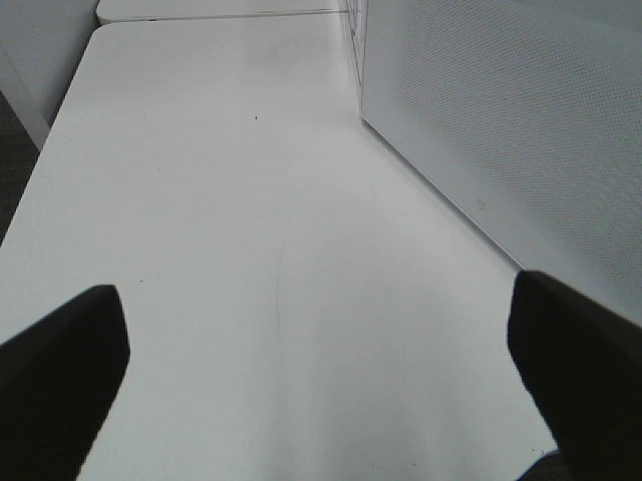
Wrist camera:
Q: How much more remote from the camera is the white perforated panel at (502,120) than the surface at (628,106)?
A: about 3.5 inches
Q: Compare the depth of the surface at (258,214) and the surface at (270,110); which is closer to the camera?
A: the surface at (258,214)
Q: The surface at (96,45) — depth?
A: about 26.3 inches
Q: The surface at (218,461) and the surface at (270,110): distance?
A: about 14.6 inches
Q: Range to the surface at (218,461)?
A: about 12.8 inches
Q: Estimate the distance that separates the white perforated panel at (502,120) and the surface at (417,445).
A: about 9.2 inches
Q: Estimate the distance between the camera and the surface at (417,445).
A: about 13.0 inches
